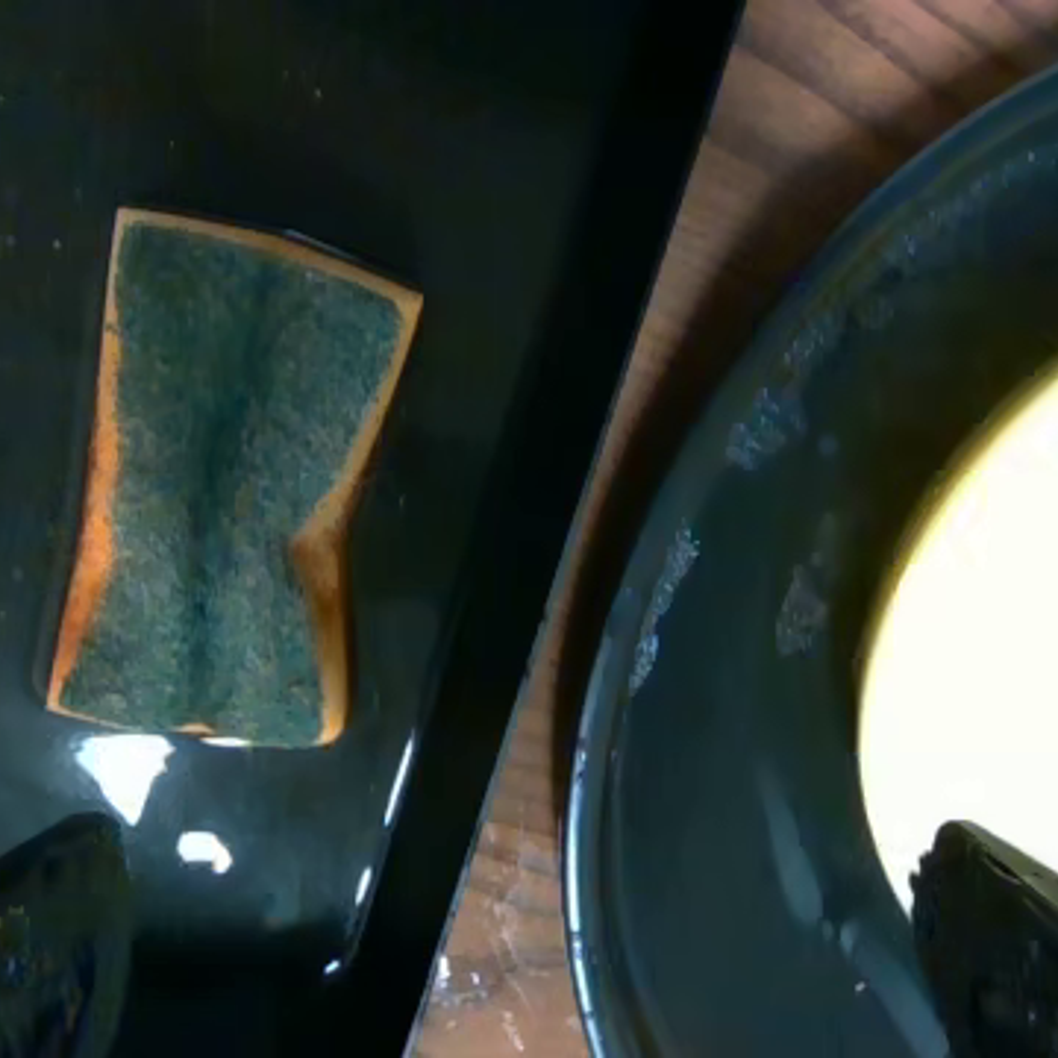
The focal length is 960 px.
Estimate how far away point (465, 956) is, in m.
0.226
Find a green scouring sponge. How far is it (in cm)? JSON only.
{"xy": [260, 336], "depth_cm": 16.1}
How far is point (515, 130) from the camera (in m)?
0.189
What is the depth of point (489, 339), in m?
0.196
